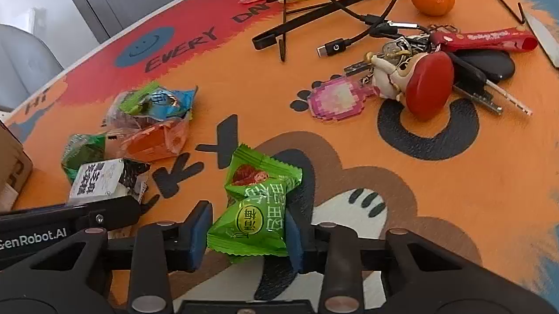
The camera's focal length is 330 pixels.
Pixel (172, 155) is 0.0 in above the work surface.
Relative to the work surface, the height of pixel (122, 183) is 1.1 in.
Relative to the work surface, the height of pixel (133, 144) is 0.9 in.
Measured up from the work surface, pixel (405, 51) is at 0.8 in.
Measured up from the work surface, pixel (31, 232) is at 3.2 in.
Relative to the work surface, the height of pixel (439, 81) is 1.0 in.
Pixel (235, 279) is 0.0 in above the work surface.
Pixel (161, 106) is 0.9 in above the work surface.
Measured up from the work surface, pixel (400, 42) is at 0.8 in.
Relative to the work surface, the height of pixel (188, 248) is 3.0 in.
